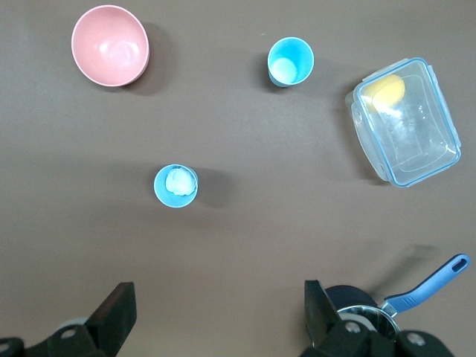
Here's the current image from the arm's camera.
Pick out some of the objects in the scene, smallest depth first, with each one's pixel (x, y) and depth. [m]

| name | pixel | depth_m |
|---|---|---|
| yellow lemon | [382, 94] | 0.504 |
| clear plastic food container | [405, 129] | 0.523 |
| pink bowl | [110, 45] | 0.534 |
| blue cup | [290, 60] | 0.539 |
| blue cup | [168, 198] | 0.544 |
| saucepan with blue handle | [352, 303] | 0.552 |
| white crumpled ball | [179, 181] | 0.566 |

